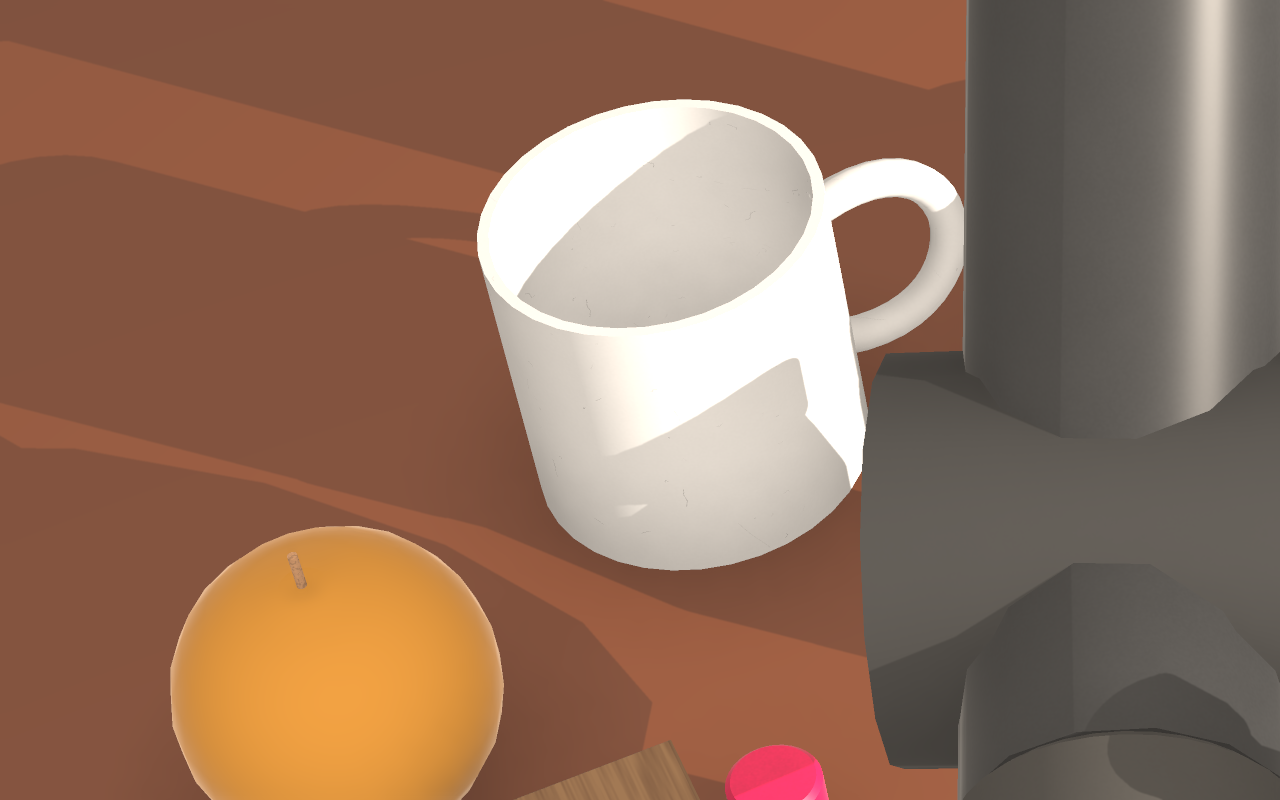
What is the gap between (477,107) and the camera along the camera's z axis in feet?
4.065

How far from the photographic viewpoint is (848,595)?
107.1 centimetres

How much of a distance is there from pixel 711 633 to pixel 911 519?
0.705ft

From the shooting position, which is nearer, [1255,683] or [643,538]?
[1255,683]

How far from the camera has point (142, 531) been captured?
1.134 meters

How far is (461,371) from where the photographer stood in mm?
1158

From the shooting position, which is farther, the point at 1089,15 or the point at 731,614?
the point at 731,614

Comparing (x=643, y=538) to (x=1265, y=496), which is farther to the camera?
(x=643, y=538)

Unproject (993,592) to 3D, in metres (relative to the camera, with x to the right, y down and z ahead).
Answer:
(0.072, 0.039, 0.857)

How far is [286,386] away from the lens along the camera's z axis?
116.6 centimetres

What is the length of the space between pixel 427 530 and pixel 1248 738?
0.335 metres

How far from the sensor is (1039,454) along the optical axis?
86.0 cm

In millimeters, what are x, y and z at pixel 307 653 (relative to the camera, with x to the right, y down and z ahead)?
(-78, 59, 990)

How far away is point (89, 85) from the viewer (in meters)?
1.280

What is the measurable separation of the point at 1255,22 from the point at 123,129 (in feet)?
1.613

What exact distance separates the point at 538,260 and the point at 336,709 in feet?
0.542

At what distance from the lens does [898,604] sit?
86.1 cm

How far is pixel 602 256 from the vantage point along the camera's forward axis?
1120 mm

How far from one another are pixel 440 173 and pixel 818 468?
192 millimetres

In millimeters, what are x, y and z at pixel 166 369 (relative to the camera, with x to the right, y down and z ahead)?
(-132, -9, 1180)

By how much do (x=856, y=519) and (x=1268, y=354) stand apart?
23.6 cm
